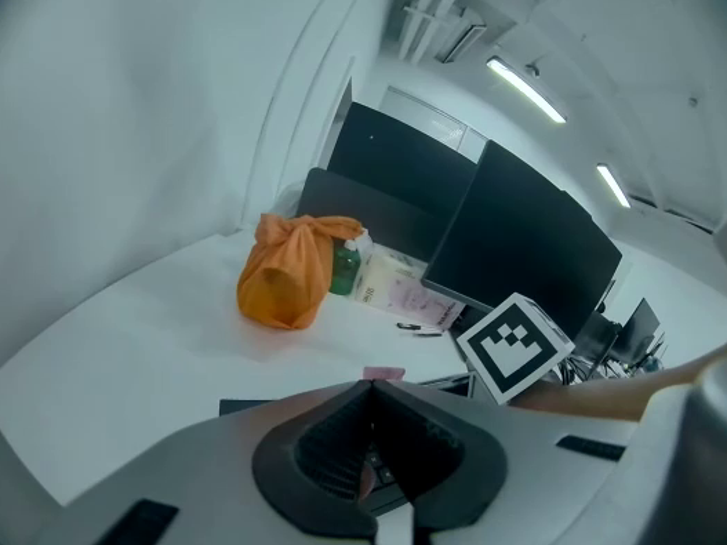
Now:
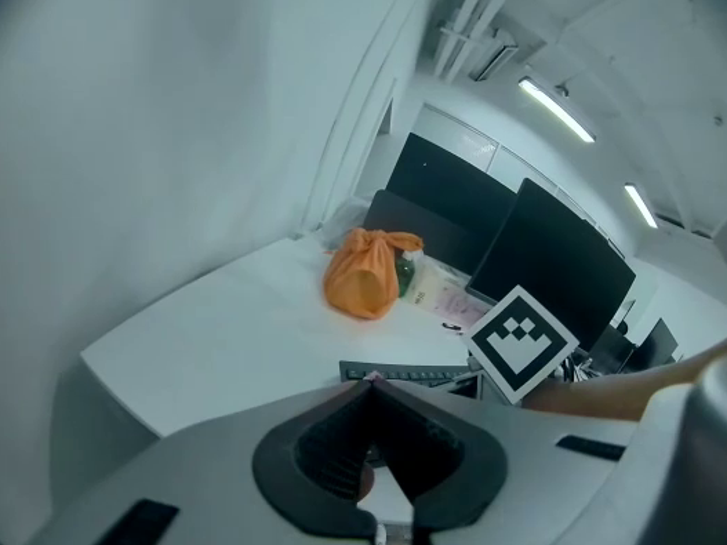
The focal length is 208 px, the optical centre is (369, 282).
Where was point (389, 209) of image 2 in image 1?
[328, 190]
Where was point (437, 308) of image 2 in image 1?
[391, 305]
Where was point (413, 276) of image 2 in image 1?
[358, 269]
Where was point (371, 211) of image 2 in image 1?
[305, 195]
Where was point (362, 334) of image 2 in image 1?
[280, 349]
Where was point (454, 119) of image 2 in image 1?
[421, 102]
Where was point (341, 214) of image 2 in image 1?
[280, 202]
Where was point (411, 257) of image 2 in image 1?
[355, 246]
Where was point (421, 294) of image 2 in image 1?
[370, 290]
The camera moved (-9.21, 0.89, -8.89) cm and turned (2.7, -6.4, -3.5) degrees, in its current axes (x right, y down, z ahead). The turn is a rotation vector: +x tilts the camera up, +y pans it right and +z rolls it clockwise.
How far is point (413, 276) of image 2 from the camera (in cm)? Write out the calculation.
Same point in image 1: (358, 269)
Lens distortion: small
Without the rotation = (358, 269) rotated by (-2.7, 6.4, 3.5) degrees = (382, 279)
Disparity in x = 382 - 413 = -31 px
Pixels from centre = 382 - 369 = 13 px
Depth = (focal length × move right - pixels from centre × move ahead) / disparity = (208 × (-9.21) - 13 × (-8.89)) / (-31) = (-1915.68 - (-115.57)) / (-31) = -1800.11 / (-31) = 58.1 cm
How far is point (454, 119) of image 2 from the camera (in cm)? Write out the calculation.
Same point in image 1: (421, 102)
Lens distortion: too large to triangulate
Estimated depth ≈ 218.9 cm
